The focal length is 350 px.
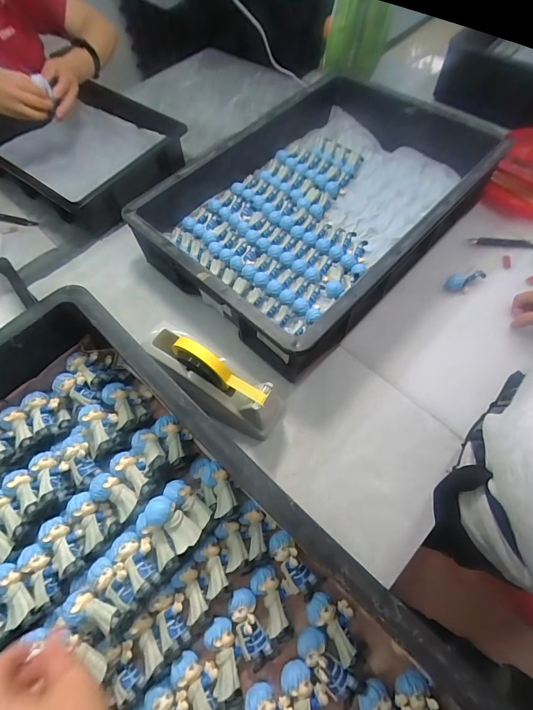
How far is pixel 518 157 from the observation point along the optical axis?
720 millimetres

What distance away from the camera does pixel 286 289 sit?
23.43 inches

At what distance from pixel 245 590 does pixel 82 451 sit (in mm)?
220

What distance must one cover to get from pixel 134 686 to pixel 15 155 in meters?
1.040

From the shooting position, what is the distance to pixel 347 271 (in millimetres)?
604

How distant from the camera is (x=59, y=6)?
2.617 ft

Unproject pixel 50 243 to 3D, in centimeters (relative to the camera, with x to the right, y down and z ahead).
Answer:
(-45.2, -23.4, 72.7)

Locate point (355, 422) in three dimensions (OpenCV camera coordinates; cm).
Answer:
(13.7, 10.4, 53.3)

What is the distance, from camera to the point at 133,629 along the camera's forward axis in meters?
0.328

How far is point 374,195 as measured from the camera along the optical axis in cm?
70.1

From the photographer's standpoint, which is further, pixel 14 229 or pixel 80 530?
pixel 14 229

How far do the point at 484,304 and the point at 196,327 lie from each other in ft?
1.686

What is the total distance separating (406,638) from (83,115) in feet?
3.753

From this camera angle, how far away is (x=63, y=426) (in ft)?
1.365

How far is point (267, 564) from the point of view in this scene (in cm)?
34.6

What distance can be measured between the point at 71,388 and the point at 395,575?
0.467 metres

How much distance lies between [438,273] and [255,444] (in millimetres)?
449

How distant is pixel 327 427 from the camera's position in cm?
52.7

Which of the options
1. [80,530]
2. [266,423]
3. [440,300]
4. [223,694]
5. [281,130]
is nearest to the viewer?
[223,694]

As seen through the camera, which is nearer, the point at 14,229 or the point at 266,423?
the point at 266,423

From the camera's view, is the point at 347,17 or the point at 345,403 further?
the point at 347,17

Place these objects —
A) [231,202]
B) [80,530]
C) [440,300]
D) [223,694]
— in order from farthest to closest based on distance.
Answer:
[231,202], [440,300], [80,530], [223,694]

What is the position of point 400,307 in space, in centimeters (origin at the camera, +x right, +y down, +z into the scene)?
(24.1, -8.6, 62.2)
